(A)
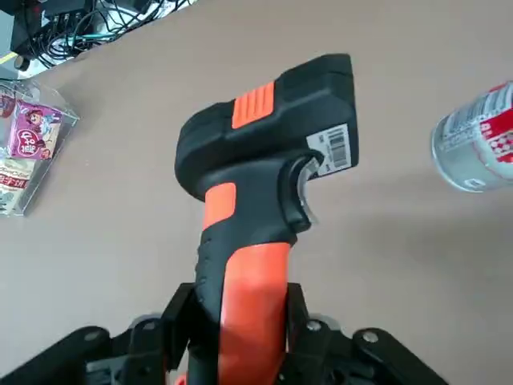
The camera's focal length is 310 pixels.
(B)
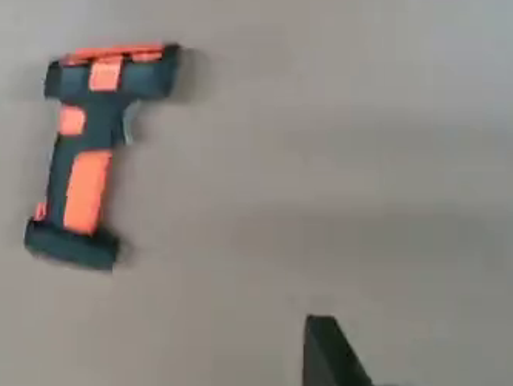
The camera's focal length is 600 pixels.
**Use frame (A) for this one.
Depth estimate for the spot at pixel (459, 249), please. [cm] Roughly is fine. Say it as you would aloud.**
thirty-six centimetres

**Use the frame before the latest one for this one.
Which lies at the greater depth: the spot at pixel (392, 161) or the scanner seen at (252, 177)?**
the spot at pixel (392, 161)

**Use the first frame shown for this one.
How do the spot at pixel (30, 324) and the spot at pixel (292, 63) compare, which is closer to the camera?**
the spot at pixel (292, 63)

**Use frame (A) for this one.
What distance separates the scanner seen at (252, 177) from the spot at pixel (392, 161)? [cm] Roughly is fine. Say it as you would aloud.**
thirty-three centimetres

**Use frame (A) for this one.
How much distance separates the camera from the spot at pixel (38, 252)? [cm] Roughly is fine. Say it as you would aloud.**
seventy-seven centimetres

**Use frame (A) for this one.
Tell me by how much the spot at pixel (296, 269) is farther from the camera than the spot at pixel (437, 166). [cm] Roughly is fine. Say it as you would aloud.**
twenty-seven centimetres

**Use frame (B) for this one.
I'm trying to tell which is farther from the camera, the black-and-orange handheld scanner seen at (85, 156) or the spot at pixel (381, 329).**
the spot at pixel (381, 329)

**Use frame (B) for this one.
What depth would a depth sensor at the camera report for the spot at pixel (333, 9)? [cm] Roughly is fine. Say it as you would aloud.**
fifty centimetres

